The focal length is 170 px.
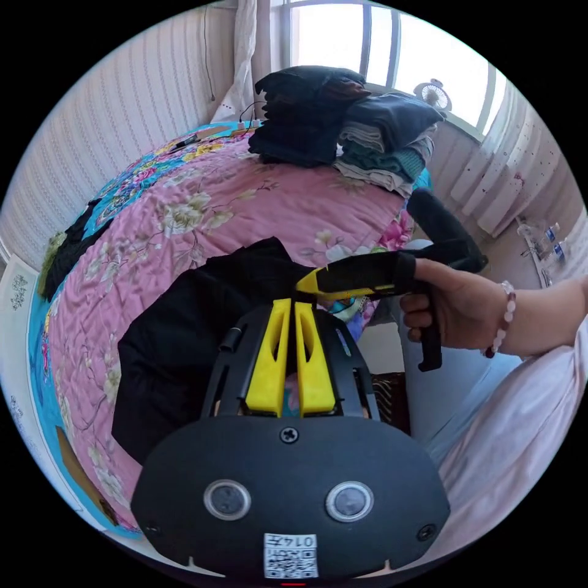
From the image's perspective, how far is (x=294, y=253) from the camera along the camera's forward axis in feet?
1.054

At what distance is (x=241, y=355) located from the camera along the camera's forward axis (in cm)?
7.8

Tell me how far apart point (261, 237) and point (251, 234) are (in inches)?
1.01

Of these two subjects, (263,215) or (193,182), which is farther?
(193,182)

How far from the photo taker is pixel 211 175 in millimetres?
472

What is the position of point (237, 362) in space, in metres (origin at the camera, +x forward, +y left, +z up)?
(0.075, 0.027, -0.030)

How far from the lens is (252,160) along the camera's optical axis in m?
0.525

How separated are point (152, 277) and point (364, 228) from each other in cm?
50.6

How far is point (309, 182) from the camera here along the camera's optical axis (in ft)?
1.433

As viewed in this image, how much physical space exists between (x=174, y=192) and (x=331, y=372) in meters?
0.705

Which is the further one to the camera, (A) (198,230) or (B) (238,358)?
(A) (198,230)

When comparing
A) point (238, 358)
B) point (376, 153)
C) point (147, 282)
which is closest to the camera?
point (238, 358)

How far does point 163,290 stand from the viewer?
0.969ft

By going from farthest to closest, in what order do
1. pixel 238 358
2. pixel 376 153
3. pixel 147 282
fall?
pixel 376 153, pixel 147 282, pixel 238 358

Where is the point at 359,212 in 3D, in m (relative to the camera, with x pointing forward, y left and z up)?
(0.383, -0.158, 0.216)

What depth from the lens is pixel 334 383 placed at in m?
0.068

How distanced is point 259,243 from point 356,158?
1.555 feet

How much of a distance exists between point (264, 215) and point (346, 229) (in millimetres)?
192

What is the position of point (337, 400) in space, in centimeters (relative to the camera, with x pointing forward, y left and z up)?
(6.2, -1.7, -4.2)

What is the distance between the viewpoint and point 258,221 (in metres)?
0.360

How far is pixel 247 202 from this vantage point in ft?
1.290

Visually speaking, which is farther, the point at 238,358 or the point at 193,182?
the point at 193,182

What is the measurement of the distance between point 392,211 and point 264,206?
355mm
